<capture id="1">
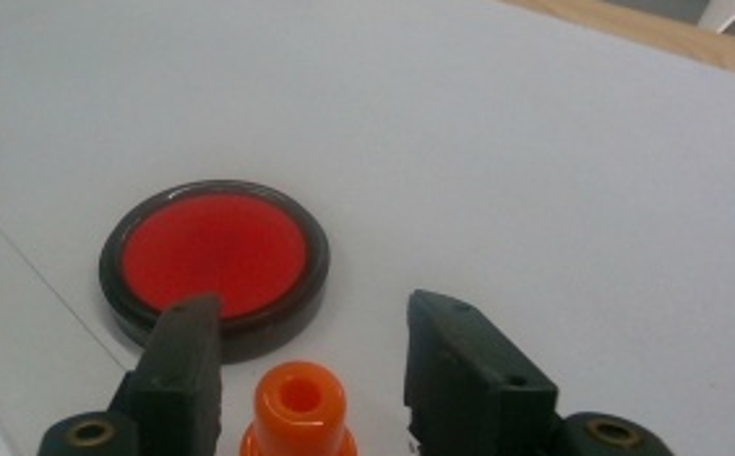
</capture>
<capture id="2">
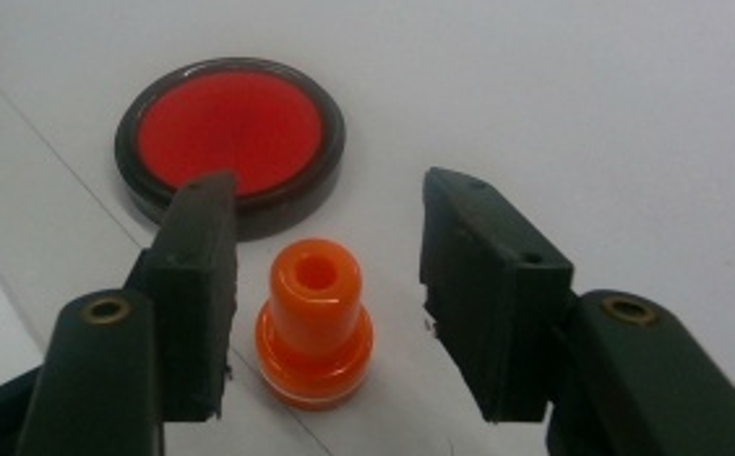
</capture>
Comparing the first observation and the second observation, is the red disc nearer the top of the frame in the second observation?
Yes.
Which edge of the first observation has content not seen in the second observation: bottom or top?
Top.
